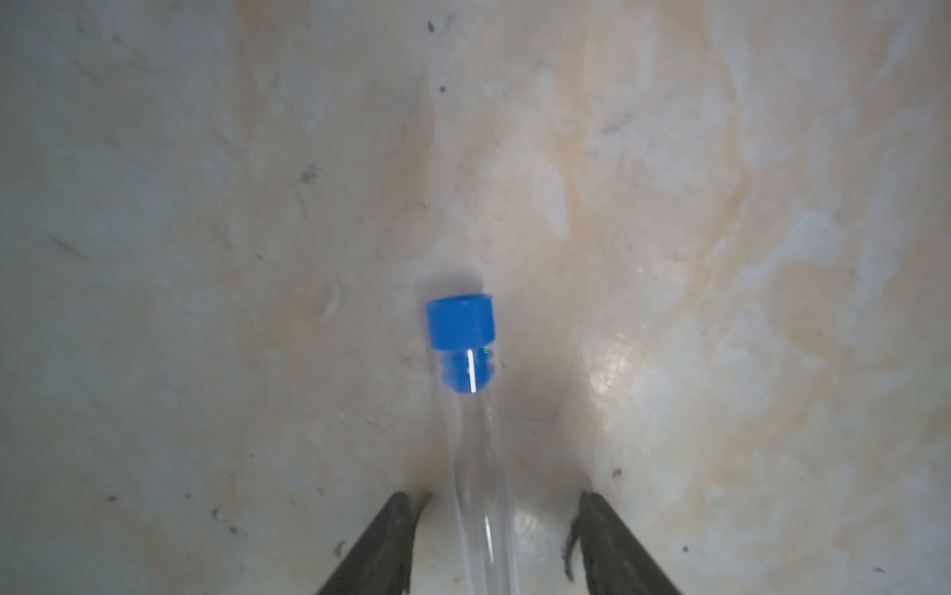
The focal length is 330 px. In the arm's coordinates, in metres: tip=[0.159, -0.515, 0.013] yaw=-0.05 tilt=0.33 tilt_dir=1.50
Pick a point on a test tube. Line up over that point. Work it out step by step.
Test tube: at (476, 463)
Going straight down, the gripper lands at: (487, 504)
Offset right in the picture ~ -0.003 m
Offset up in the picture ~ 0.014 m
Picture right, in the arm's axes = (cos(yaw), sin(yaw)) = (cos(-0.05), sin(-0.05)) = (0.999, -0.050)
Picture up, in the arm's axes = (-sin(yaw), cos(yaw)) = (0.050, 0.999)
Move = offset right * picture right + offset up * picture up = -0.003 * (0.999, -0.050) + 0.014 * (0.050, 0.999) = (-0.002, 0.014) m
New position = tip + move = (0.159, -0.515) + (-0.002, 0.014) = (0.157, -0.501) m
Distance to move = sqrt((-0.002)**2 + 0.014**2) = 0.014 m
Lined up before moving (within 0.02 m)? 0.014 < 0.02, so yes
